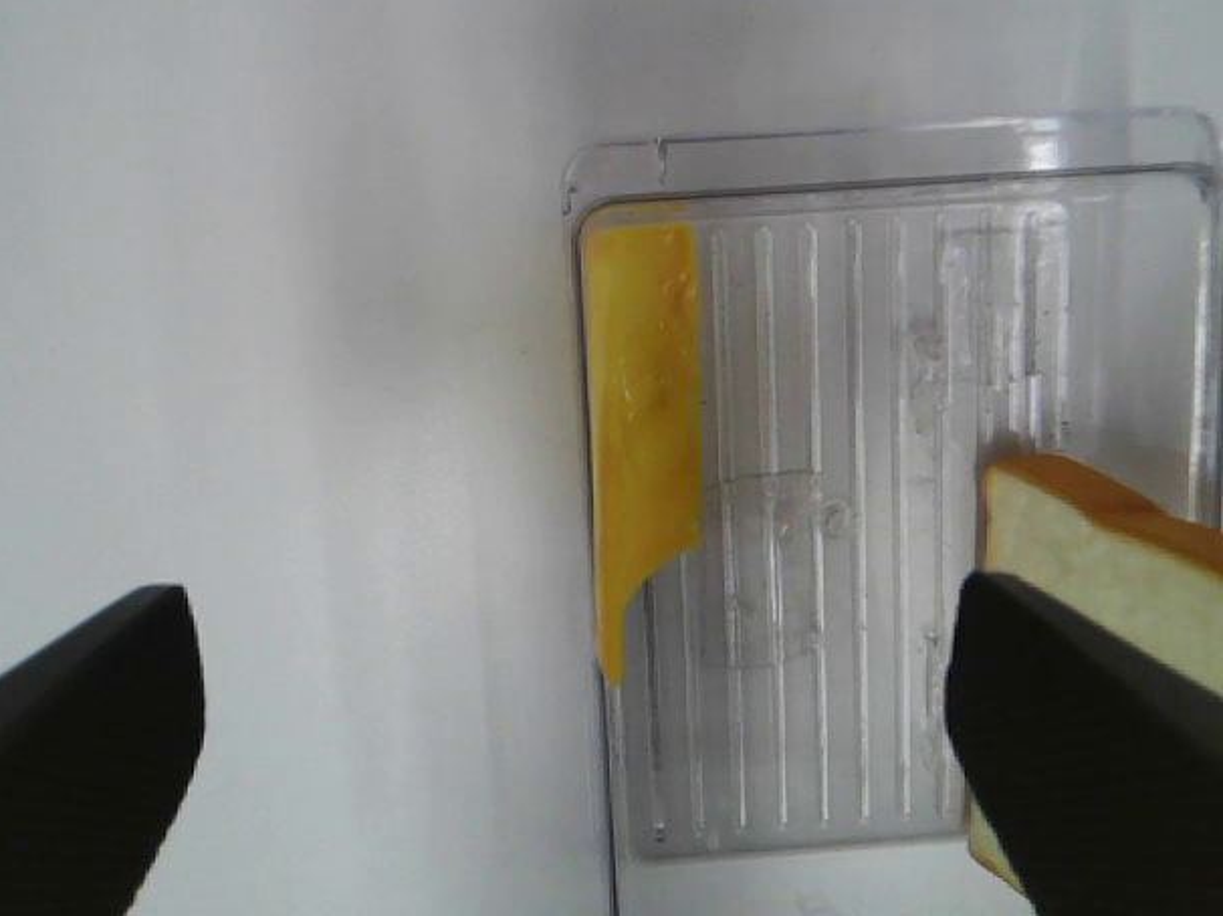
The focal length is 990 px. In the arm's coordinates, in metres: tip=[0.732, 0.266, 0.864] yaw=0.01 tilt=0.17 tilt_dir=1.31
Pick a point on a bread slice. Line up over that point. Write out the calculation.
Bread slice: at (1068, 531)
Spot straight below the gripper: (540, 405)
Error right in the picture ≈ 0.118 m
Error up in the picture ≈ -0.019 m
Picture right, in the arm's axes = (cos(yaw), sin(yaw)) = (cos(0.01), sin(0.01)) = (1.000, 0.010)
Picture up, in the arm's axes = (-sin(yaw), cos(yaw)) = (-0.010, 1.000)
Move = error right × picture right + error up × picture up = 0.118 × (1.000, 0.010) + (-0.019) × (-0.010, 1.000) = (0.118, -0.018) m
Target = tip + move = (0.732, 0.266) + (0.118, -0.018) = (0.850, 0.248) m
Distance to move = √(0.118² + (-0.018)²) = 0.119 m
Lined up to begin with (within 0.02 m)? 0.119 ≥ 0.02, so no
